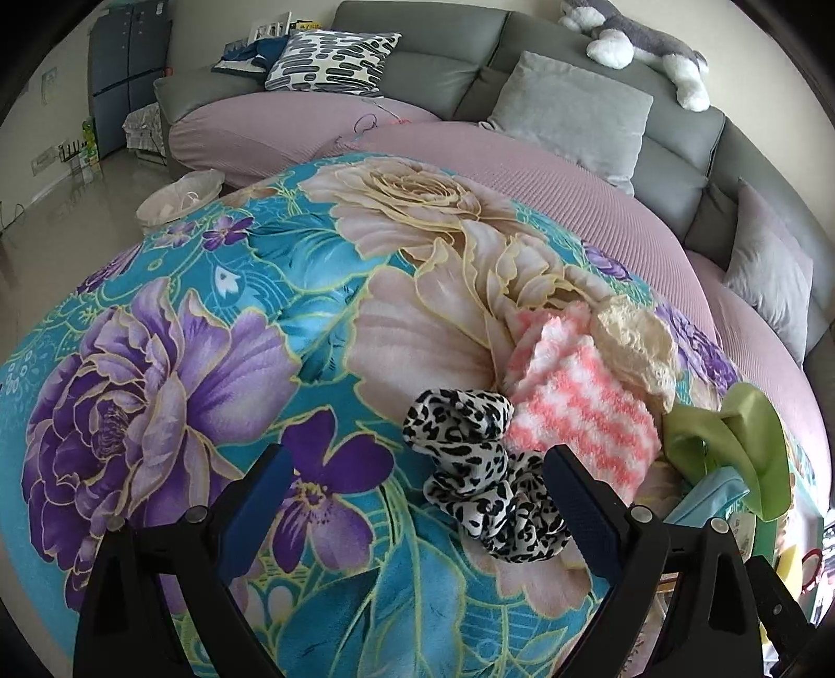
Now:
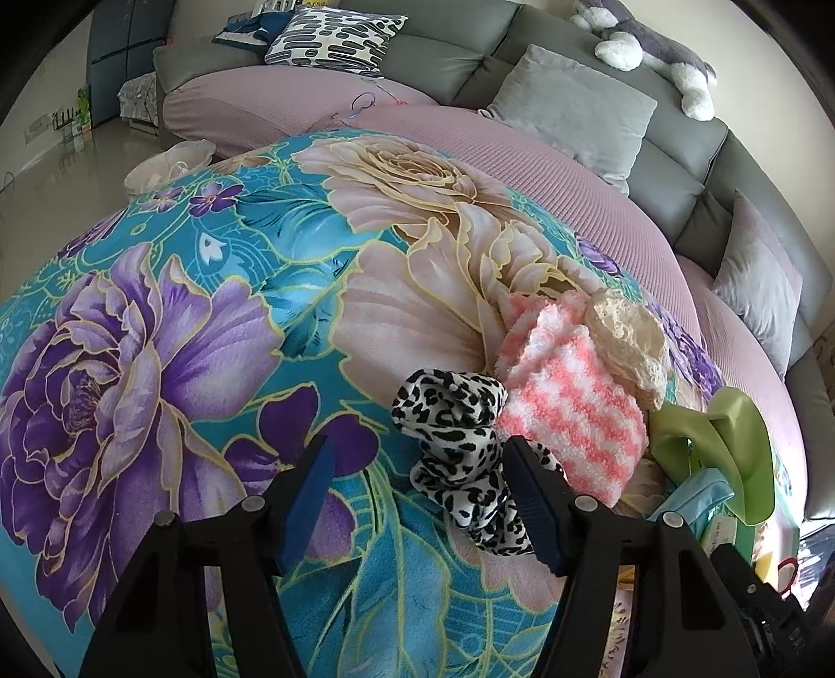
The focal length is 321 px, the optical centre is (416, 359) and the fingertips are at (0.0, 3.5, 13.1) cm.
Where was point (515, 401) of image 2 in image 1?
[523, 414]
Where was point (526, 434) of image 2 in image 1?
[537, 445]
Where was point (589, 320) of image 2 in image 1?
[594, 329]
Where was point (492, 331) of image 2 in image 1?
[500, 346]
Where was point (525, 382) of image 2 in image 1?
[532, 395]
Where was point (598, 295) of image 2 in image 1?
[604, 303]
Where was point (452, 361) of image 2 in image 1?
[463, 378]
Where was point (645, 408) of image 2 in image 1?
[657, 411]
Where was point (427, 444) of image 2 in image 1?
[437, 460]
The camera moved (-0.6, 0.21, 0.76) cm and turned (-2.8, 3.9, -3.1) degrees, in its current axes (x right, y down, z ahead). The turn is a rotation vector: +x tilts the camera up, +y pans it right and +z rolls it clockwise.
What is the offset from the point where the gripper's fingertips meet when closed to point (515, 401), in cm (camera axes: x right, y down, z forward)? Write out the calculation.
Same point in image 1: (523, 414)
Lens distortion: small
With the camera's turn undone = (523, 414) rotated by (2.8, -3.9, 3.1) degrees = (496, 402)
Shift in x = 496 − 515 = -19 px
Pixels from centre = 496 − 416 = 80 px
Depth = (focal length × move right − pixels from centre × move ahead) / shift = (321 × (-0.6) − 80 × 0.76) / (-19) = (-192.6 − 60.8) / (-19) = -253.4 / (-19) = 13.3 cm
Right of the camera ≈ 4.3 cm
Down from the camera ≈ 1.9 cm
From the fingertips = (right, down, depth) − fingertips = (4.3, 1.9, 13.3) − (0.0, 3.5, 13.1) = (4.3, -1.6, 0.2) cm
Between the fingers? maybe
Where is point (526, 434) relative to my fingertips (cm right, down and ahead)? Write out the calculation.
Same point in image 1: (537, 445)
Lens distortion: too large to triangulate
Estimated depth ≈ 14.5 cm
Right of the camera ≈ 5.3 cm
Down from the camera ≈ 3.6 cm
From the fingertips = (right, down, depth) − fingertips = (5.3, 3.6, 14.5) − (0.0, 3.5, 13.1) = (5.3, 0.1, 1.4) cm
Between the fingers? no
